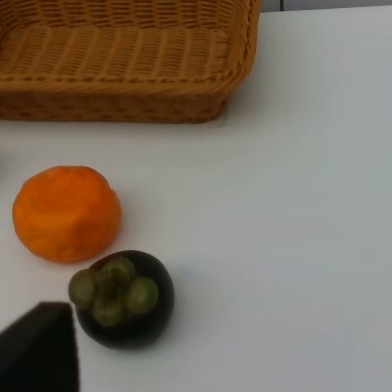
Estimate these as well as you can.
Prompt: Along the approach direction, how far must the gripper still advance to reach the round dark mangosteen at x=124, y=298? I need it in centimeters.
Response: 22.0 centimetres

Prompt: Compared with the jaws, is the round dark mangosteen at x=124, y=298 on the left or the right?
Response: left

